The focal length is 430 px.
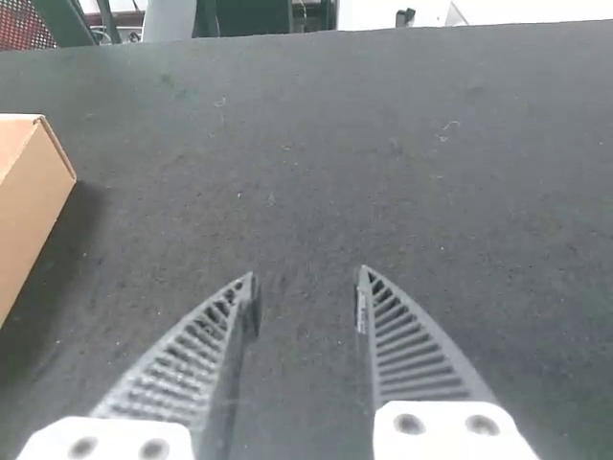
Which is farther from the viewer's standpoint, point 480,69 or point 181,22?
point 181,22

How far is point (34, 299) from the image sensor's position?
23.0 cm

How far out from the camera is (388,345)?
0.359 feet

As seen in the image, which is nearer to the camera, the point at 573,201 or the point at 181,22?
the point at 573,201

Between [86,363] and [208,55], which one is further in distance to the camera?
[208,55]

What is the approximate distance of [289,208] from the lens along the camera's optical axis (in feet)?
0.887

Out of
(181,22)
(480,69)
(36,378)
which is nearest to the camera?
(36,378)

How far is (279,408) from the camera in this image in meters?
0.190

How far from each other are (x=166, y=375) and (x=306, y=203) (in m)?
0.188

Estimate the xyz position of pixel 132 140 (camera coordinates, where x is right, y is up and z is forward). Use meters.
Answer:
(-0.124, 0.062, 0.321)

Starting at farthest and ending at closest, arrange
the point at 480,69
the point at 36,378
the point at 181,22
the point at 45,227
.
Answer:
the point at 181,22 > the point at 480,69 > the point at 45,227 > the point at 36,378

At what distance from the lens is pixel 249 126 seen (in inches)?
13.01

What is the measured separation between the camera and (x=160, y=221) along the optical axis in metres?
0.266

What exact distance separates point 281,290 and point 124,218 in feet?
0.372

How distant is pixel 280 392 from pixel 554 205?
0.657ft

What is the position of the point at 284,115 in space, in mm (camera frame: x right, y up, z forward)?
(-12, 85, 338)

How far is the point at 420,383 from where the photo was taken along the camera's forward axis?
0.099 meters

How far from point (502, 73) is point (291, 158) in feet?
0.686

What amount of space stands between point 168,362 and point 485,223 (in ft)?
0.707

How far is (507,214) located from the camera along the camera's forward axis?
0.863 feet

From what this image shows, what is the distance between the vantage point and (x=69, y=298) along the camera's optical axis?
9.07 inches

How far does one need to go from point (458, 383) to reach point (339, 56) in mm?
358

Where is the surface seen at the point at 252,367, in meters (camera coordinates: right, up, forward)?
(-0.022, -0.067, 0.202)
